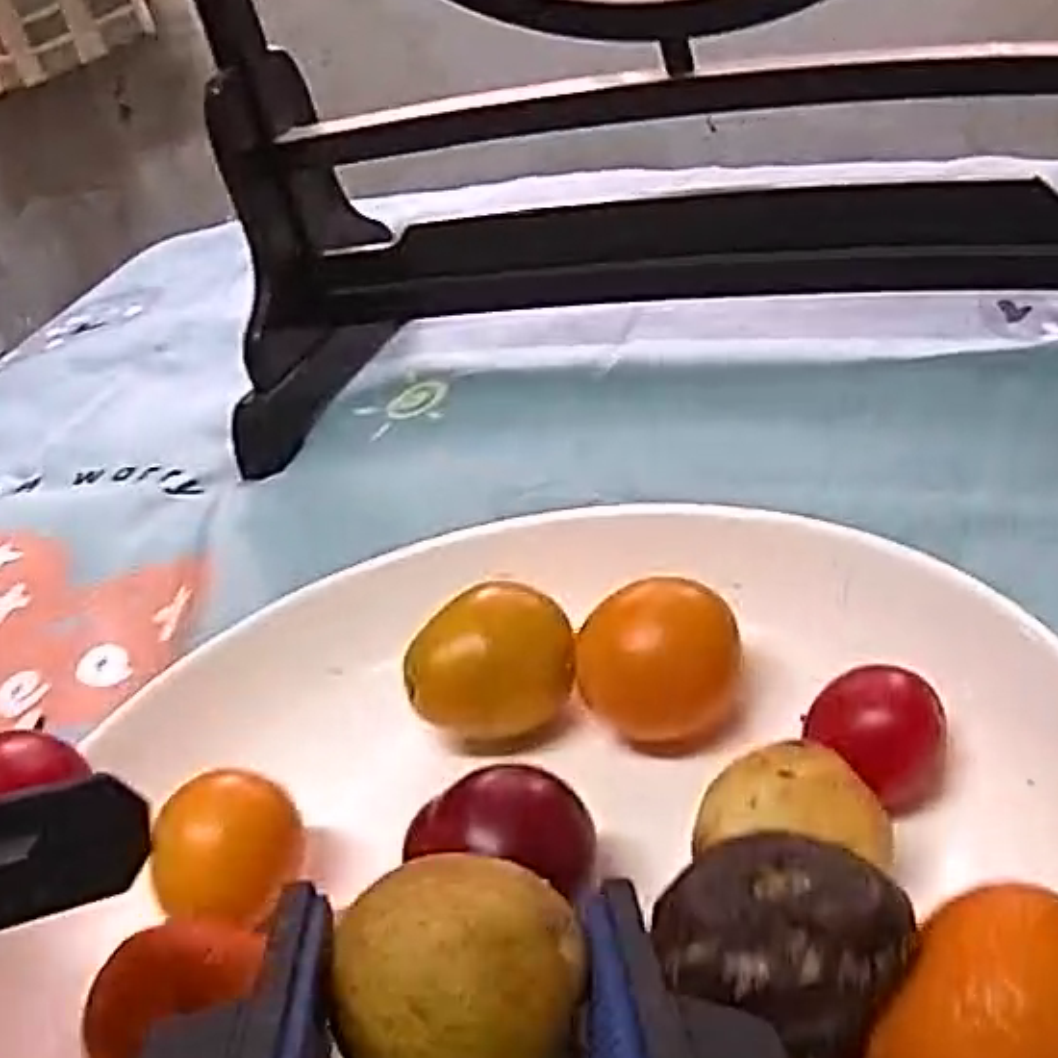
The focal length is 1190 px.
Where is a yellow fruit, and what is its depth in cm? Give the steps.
Position in the image: (795, 791)
Edges: (704, 793), (884, 808)
Apparent size = √((884 − 704)² + (808 − 793)²) = 181 px
Actual size ≈ 3.5 cm
Depth = focal length × actual size ÷ apparent size = 1190 × 3.5 ÷ 181 = 23.0 cm
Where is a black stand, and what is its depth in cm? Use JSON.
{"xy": [337, 279], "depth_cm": 47.1}
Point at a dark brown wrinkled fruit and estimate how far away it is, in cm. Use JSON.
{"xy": [785, 930], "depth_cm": 17.3}
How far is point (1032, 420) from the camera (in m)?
0.346
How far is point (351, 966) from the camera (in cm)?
11.3
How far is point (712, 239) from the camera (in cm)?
40.5
